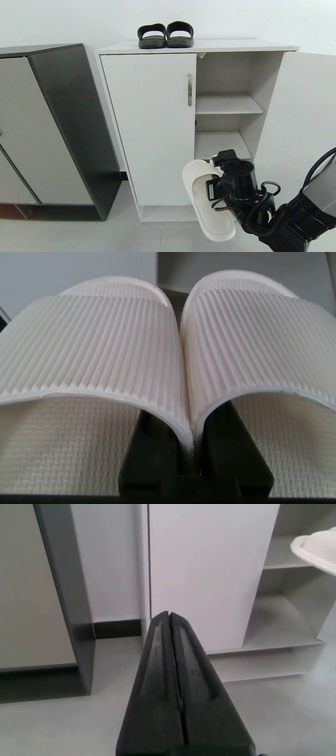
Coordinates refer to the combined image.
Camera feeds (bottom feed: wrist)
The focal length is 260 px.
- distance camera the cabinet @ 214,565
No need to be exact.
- about 0.63 metres
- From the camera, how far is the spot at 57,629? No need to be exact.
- about 0.65 metres
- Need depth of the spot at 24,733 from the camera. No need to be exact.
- about 0.72 metres
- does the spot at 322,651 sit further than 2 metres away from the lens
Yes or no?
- no
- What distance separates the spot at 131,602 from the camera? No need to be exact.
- about 0.97 metres
